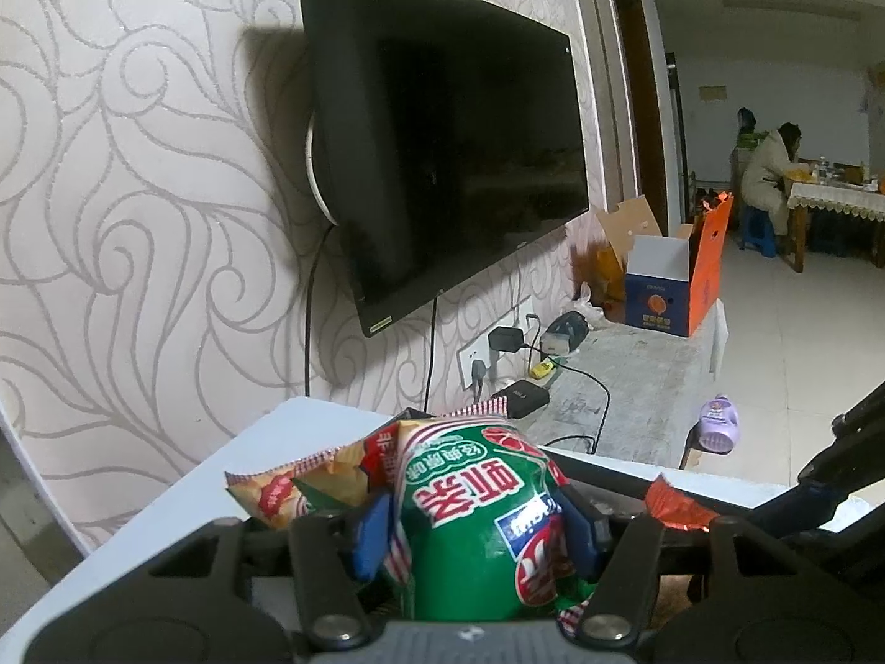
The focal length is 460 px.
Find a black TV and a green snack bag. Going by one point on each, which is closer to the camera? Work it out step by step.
Black TV: at (450, 138), depth ≈ 65.6 cm
Green snack bag: at (477, 548), depth ≈ 11.0 cm
Comparison: 11.0 < 65.6
Closer: green snack bag
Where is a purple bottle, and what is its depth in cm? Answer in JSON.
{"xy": [719, 418], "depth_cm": 143.4}
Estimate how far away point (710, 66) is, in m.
3.418
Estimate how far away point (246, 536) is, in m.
0.084
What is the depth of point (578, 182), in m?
1.127
